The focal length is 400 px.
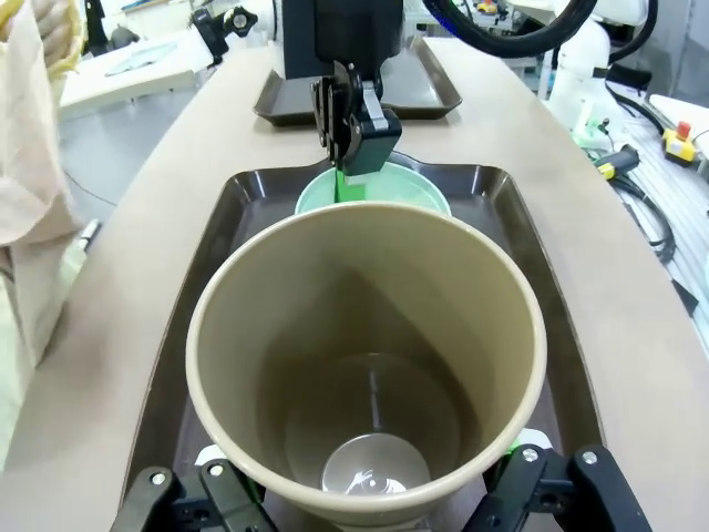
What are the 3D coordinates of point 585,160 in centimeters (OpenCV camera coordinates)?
(30.3, -14.6, 44.9)

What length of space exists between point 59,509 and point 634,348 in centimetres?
45.1

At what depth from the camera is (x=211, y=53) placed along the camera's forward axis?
0.680 ft

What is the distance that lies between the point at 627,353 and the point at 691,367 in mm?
71

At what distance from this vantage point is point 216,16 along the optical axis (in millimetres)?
205

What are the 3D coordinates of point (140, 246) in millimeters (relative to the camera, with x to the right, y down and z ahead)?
(-215, -26, 369)

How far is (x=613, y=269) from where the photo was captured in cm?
32.0

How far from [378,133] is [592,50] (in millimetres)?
715

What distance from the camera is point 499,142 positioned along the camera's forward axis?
1.559 ft

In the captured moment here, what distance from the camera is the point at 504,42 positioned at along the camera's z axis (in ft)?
0.729

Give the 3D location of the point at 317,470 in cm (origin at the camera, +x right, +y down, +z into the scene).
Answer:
(-1.6, 9.1, 17.0)

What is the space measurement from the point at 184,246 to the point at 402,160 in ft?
0.761

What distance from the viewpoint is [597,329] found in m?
0.279

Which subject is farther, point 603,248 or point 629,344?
point 603,248

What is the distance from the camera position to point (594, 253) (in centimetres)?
33.6

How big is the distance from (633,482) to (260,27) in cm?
38.0

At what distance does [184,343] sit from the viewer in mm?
271

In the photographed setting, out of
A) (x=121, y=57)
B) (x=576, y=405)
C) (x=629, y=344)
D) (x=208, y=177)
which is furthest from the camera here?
(x=121, y=57)

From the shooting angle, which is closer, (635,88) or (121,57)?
(121,57)

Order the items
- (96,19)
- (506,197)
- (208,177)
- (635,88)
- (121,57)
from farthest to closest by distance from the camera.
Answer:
1. (96,19)
2. (635,88)
3. (121,57)
4. (208,177)
5. (506,197)

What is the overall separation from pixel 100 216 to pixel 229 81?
5.307ft

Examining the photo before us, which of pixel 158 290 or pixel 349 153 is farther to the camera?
pixel 158 290

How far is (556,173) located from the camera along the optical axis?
16.76 inches
